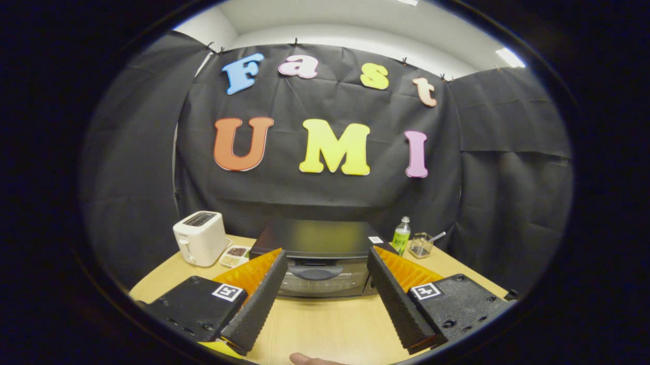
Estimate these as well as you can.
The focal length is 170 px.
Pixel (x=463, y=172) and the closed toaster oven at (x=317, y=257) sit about one thousand one hundred fifty-eight millimetres from each other.
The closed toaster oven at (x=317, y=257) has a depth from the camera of two hundred ninety-nine millimetres.
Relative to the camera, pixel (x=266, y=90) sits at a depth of seven hundred forty-three millimetres.
